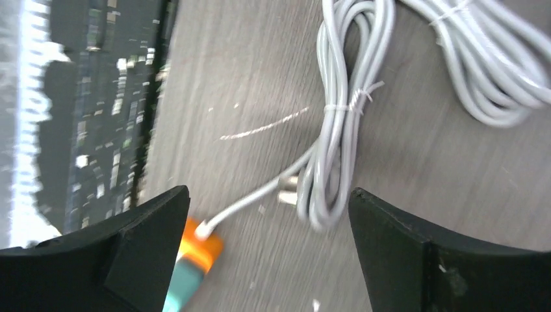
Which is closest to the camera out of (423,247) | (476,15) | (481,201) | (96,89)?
(423,247)

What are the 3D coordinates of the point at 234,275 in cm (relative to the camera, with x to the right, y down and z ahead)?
(-3.6, 11.1, 27.0)

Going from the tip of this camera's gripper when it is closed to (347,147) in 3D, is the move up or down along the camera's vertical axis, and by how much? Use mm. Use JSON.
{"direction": "up", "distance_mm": 27}

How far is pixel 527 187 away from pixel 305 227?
0.567 ft

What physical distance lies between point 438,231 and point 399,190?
0.151 metres

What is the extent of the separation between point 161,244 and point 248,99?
0.485ft

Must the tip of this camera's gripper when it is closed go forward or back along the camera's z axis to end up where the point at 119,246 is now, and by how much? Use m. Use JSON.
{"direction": "back", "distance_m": 0.065}

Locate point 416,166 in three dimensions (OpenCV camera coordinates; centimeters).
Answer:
(11.4, 0.5, 22.1)

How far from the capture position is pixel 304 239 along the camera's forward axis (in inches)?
9.84

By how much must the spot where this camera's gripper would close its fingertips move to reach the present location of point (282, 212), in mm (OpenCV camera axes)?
(12, 29, 99)

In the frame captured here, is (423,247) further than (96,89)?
No

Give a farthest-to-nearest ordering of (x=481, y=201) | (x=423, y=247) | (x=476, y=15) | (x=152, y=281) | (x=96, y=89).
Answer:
(x=96, y=89), (x=481, y=201), (x=476, y=15), (x=152, y=281), (x=423, y=247)

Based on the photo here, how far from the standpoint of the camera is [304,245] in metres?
0.251

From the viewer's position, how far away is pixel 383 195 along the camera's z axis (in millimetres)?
230

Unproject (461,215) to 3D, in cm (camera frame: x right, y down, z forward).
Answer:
(15.1, 4.5, 22.3)

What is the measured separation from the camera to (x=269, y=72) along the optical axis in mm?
226

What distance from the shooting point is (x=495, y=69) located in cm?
17.9

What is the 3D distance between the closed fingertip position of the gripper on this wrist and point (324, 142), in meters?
0.070

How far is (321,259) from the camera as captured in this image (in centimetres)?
25.1

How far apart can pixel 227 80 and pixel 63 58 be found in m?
0.154

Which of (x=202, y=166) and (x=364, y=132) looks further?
(x=202, y=166)

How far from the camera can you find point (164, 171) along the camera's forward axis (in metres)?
0.260

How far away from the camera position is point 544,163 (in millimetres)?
205

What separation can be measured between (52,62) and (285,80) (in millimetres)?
213

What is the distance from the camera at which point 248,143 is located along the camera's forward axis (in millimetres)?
241

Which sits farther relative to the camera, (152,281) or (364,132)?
(364,132)

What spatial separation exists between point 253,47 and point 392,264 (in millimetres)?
188
